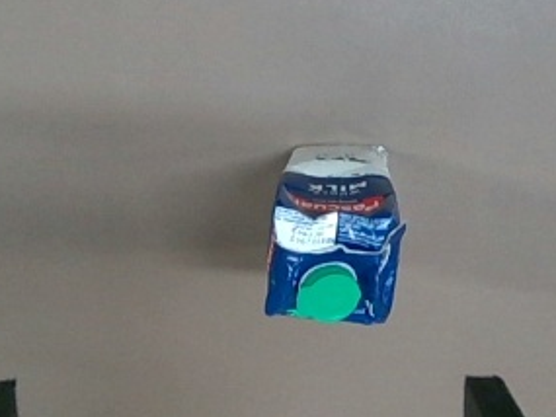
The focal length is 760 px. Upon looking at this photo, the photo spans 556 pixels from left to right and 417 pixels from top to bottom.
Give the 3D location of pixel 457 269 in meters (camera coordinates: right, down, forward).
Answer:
(0.143, 0.048, 0.609)

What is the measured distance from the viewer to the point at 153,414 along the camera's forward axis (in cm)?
65.4

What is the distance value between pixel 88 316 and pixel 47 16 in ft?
0.804

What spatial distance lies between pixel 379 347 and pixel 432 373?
0.157 ft

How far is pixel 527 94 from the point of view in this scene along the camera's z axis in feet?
1.875

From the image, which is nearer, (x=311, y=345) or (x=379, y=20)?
(x=379, y=20)

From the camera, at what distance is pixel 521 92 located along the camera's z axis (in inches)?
22.50

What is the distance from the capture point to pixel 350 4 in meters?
0.562

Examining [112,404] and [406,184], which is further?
[112,404]

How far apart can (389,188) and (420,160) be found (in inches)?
5.65

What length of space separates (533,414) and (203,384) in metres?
0.271

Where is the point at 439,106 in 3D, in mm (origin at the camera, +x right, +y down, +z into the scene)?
(125, -80, 578)

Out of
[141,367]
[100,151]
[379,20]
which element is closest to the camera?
[379,20]

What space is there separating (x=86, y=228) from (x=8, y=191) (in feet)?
0.228

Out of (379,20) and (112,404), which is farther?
(112,404)

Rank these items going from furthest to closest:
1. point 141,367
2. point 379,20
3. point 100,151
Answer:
point 141,367 → point 100,151 → point 379,20

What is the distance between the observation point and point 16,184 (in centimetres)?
61.1

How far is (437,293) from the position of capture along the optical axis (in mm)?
615

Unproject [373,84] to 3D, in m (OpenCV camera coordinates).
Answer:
(0.074, -0.096, 0.576)

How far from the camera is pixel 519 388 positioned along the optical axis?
63.1 cm

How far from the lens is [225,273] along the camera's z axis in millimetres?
620

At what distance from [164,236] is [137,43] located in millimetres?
155

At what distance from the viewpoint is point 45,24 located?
57.9cm
